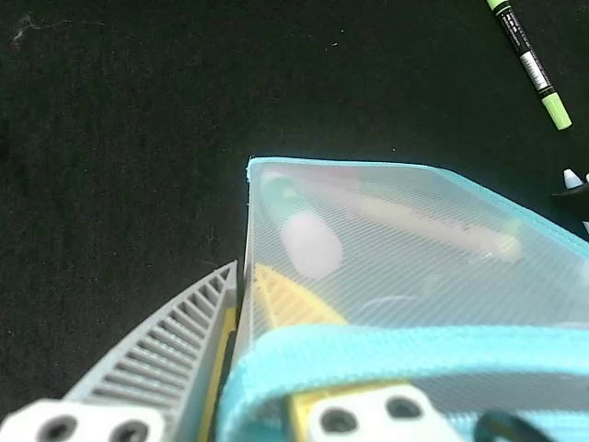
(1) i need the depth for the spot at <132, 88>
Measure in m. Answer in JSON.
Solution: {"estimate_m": 0.281}
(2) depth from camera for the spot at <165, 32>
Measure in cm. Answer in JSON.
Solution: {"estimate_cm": 28.5}
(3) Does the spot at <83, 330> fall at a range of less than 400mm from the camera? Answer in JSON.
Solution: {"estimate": true}
